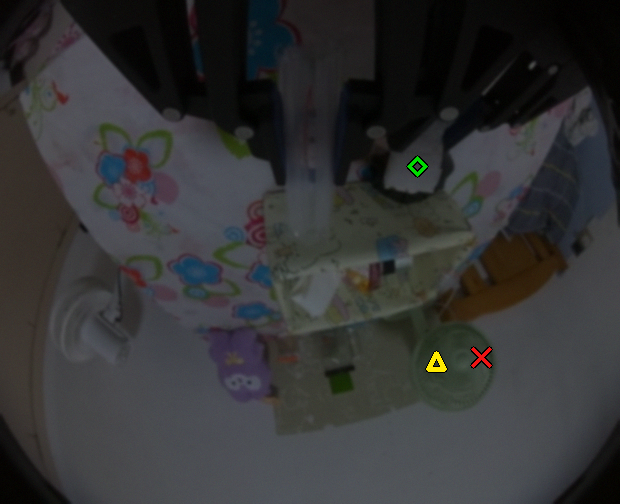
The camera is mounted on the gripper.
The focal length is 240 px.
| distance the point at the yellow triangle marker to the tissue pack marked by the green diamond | 17.5 inches. |
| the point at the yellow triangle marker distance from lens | 15.7 inches. |
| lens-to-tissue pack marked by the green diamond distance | 5.3 inches. |
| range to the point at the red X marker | 15.0 inches. |
